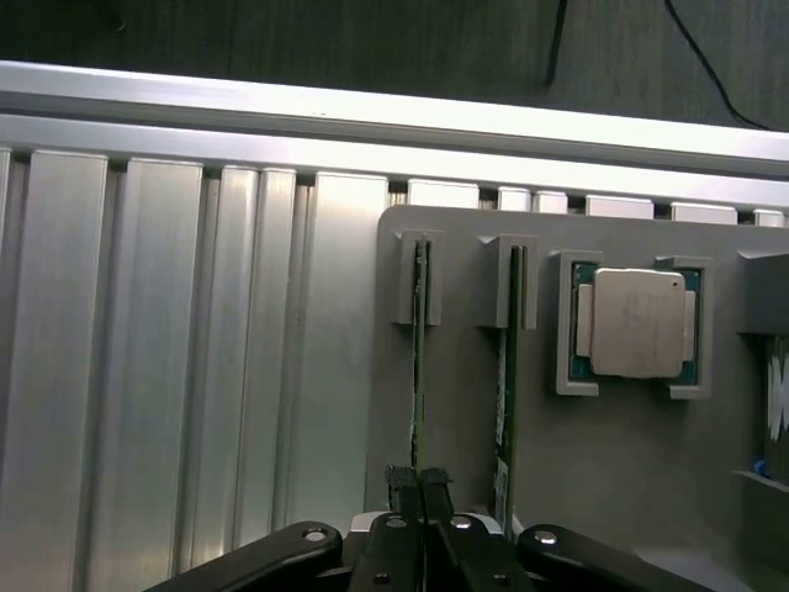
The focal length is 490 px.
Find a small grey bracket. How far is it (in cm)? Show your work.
Pixel: (494, 286)
Edges: (506, 326), (510, 235)
Size in pixels = √((510 − 506)² + (326 − 235)²) = 91 px
Real size ≈ 3.5 cm
Depth = focal length × real size ÷ size in pixels = 490 × 3.5 ÷ 91 = 18.8 cm
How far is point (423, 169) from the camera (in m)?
0.21
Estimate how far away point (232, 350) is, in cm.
20.5
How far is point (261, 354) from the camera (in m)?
0.21
